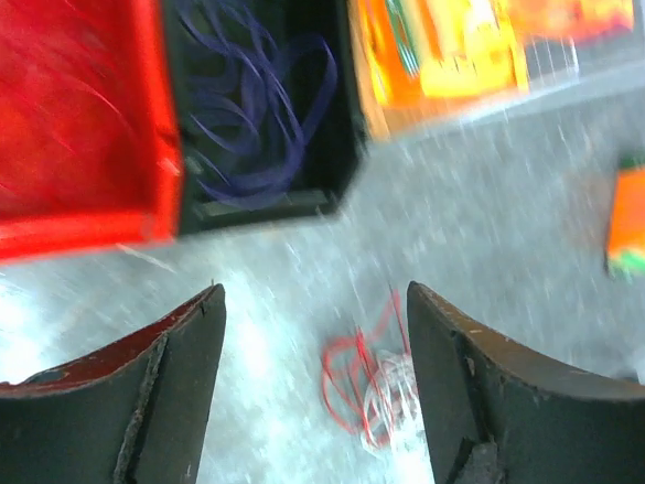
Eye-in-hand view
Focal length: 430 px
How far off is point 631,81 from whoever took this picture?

58.9 centimeters

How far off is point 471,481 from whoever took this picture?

8.7 centimeters

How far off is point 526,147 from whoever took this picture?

48.2 centimeters

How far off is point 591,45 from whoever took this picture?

54.3 centimeters

